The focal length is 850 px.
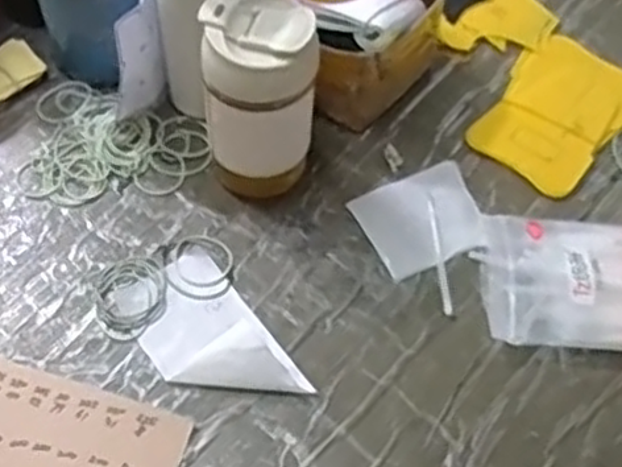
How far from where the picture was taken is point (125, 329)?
62.9cm

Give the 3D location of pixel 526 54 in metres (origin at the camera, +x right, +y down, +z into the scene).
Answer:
(0.190, -0.157, 0.791)

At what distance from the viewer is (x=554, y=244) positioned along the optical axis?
66.3 cm

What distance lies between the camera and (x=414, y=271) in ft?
2.197

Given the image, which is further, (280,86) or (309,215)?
(309,215)

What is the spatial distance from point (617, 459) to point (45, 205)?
0.474 m

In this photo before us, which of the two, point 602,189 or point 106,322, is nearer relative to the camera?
point 106,322

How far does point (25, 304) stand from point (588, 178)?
1.517ft

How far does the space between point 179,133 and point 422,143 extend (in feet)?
0.679

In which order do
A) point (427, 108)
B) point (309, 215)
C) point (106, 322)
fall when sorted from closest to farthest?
point (106, 322) → point (309, 215) → point (427, 108)

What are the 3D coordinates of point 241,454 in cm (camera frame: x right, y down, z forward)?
(-4.8, 15.4, 58.1)

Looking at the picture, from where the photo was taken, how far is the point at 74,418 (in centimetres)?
58.6

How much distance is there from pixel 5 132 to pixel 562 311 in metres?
0.480

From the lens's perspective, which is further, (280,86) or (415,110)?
(415,110)

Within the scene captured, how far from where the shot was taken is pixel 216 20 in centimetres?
59.2

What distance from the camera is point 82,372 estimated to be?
1.989ft

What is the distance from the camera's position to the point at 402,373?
622 mm

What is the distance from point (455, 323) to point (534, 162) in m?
0.165

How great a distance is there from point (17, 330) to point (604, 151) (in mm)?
495

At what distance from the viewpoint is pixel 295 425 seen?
0.597 meters

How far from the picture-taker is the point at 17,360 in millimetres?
607

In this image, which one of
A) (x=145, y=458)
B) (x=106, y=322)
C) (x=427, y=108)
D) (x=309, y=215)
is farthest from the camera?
(x=427, y=108)

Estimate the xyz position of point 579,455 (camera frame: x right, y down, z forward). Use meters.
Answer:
(0.185, 0.154, 0.593)
